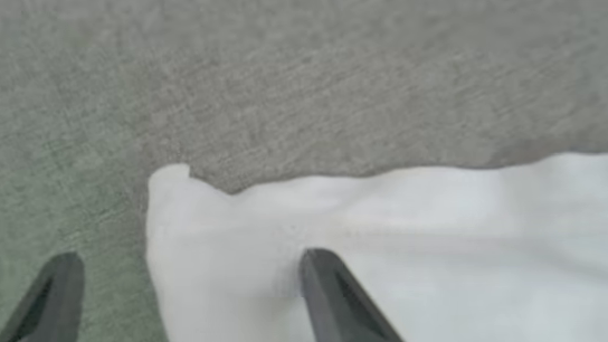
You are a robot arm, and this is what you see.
Input: distance camera the surface at (444,163)
Reply in plain English.
Output: In this image, the depth of the surface at (444,163) is roughly 16.3 cm.
Input: Is the camera more than 20 cm away from the surface at (97,246)?
Output: Nope.
Input: Camera-to-surface at (339,50) range? Reply in plain English.
Output: The z-distance from the camera to the surface at (339,50) is 15.9 cm.
Input: What's the camera depth reading for the surface at (447,187)? Reply in plain English.
Output: Seen from the camera, the surface at (447,187) lies at a depth of 15.6 cm.
Input: Estimate depth: the surface at (466,278). Reply in plain English.
Output: From the lens, the surface at (466,278) is about 14.5 cm away.
Input: Looking at this photo, what's the depth of the surface at (2,55)? Reply in plain English.
Output: The camera depth at the surface at (2,55) is 13.5 cm.
